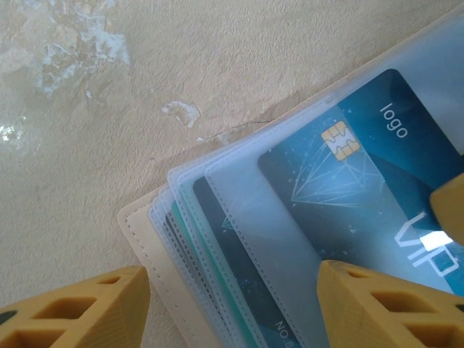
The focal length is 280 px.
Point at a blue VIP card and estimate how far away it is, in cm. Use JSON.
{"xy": [355, 177], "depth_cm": 9.3}
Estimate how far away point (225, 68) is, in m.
0.114
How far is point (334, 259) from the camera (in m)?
0.094
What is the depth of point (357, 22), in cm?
11.2
